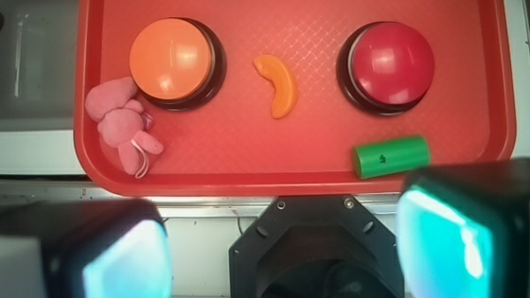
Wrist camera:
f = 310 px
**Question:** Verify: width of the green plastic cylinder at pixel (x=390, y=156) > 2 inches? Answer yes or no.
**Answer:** no

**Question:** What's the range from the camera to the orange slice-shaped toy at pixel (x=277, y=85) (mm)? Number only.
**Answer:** 291

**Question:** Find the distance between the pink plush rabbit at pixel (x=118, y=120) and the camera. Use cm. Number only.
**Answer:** 26.5

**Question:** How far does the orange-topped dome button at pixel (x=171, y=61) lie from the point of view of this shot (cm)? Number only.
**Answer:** 26.3

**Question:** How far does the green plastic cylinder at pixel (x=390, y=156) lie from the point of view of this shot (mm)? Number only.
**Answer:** 264

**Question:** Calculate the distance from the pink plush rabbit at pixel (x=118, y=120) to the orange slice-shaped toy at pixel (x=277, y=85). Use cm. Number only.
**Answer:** 14.3

